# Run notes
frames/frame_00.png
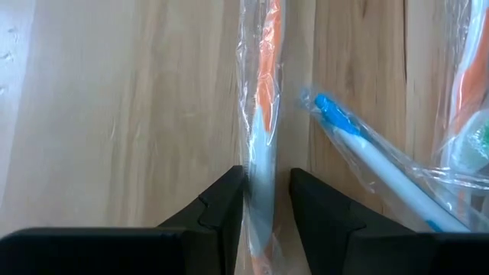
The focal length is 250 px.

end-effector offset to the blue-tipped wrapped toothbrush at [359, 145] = 3.5 cm right, 1.9 cm up and 0.4 cm back
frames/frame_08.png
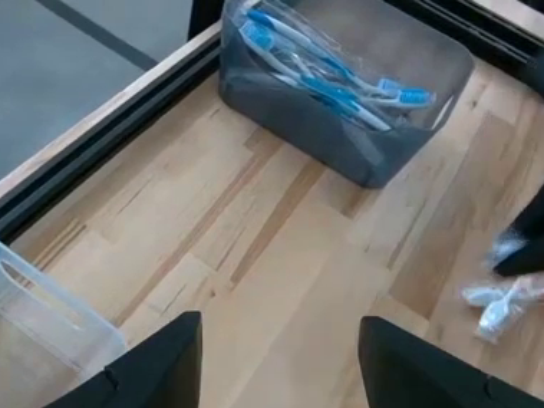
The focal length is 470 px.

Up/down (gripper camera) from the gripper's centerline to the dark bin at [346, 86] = Up
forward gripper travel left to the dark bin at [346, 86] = 34.0 cm
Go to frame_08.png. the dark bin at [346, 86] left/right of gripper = Right
